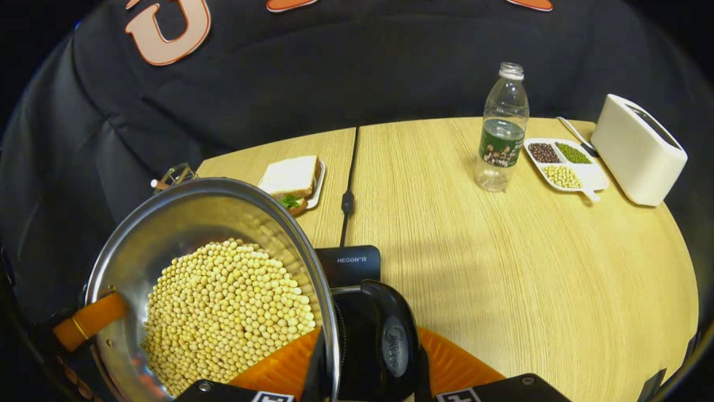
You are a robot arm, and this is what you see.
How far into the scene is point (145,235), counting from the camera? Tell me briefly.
About 18.1 centimeters from the camera.

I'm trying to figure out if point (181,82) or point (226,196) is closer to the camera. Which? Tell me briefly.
I'd say point (226,196).

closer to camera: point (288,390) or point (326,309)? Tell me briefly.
Point (288,390), I think.

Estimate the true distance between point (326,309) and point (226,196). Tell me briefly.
They're about 12.5 centimeters apart.

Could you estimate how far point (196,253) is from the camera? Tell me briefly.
Its depth is about 20.5 centimeters.

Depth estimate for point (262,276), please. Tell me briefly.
Close to 18.4 centimeters.

